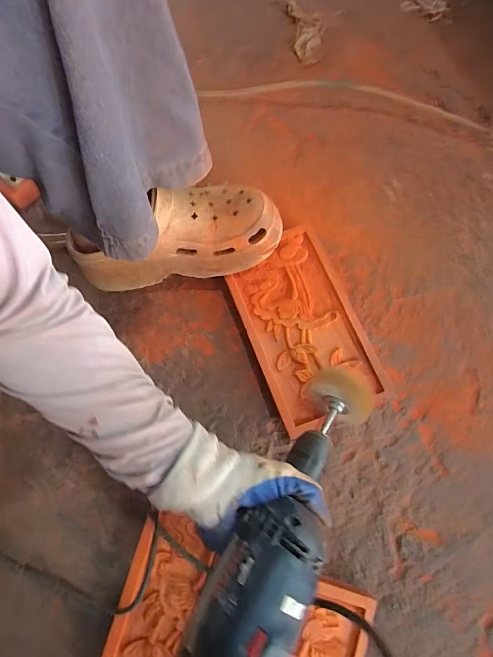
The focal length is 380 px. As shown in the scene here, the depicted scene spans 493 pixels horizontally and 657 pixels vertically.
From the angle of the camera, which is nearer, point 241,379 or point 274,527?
point 274,527

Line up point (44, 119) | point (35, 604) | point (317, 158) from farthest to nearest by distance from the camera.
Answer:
point (317, 158) → point (35, 604) → point (44, 119)

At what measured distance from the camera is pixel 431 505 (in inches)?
17.76

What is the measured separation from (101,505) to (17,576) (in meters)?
0.120

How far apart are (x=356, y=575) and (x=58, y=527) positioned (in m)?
0.346

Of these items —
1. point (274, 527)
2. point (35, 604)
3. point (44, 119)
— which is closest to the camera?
point (44, 119)

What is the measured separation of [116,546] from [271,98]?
0.650 m

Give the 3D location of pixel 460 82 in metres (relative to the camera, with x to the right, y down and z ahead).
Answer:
(0.341, -0.393, 0.610)

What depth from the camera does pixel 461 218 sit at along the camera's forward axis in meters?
0.549

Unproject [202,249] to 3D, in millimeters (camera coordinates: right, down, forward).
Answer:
(-52, -94, 454)

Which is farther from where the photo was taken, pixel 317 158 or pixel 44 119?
pixel 317 158

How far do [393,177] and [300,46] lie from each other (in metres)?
0.268

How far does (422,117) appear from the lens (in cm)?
58.7

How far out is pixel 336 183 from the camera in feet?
1.855

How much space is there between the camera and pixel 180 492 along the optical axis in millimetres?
293

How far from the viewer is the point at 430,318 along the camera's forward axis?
50.9cm

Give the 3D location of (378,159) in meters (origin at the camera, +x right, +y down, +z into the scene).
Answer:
(0.198, -0.255, 0.575)

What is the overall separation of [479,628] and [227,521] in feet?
1.110

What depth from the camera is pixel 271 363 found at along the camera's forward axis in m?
0.470

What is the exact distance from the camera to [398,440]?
1.541ft

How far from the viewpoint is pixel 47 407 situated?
28.0 cm

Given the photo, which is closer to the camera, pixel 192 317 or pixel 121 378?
pixel 121 378

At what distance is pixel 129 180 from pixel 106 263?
0.180 meters
